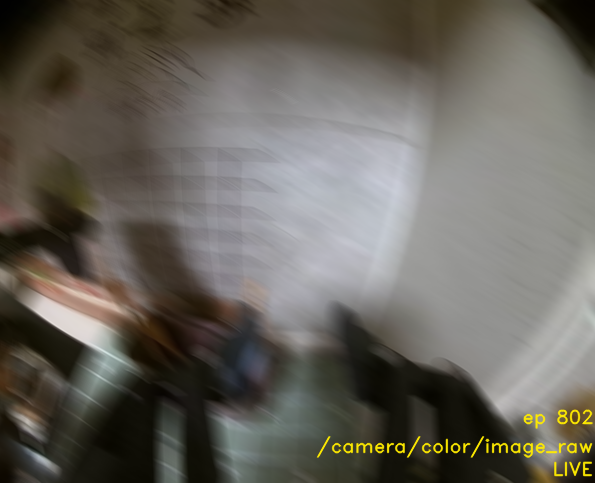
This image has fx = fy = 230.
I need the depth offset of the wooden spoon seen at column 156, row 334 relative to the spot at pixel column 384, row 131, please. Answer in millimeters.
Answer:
About 71 mm
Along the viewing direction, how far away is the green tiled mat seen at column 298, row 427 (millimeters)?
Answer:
About 246 mm
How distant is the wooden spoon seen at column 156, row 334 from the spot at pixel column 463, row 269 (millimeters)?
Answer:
About 347 mm
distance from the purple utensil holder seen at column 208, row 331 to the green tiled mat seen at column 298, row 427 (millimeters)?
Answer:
About 181 mm
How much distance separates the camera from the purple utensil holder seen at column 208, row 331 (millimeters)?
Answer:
About 265 mm
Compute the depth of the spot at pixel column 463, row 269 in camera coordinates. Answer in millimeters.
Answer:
About 126 mm
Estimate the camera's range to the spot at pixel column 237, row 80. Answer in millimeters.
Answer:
About 163 mm
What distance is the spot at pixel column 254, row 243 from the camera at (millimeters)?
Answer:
About 252 mm
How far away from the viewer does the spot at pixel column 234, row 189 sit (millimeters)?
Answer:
About 220 mm
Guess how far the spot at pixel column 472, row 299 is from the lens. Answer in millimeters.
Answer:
About 114 mm
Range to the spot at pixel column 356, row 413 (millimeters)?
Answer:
About 239 mm
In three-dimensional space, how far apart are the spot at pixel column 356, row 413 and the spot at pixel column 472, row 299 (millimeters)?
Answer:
About 223 mm
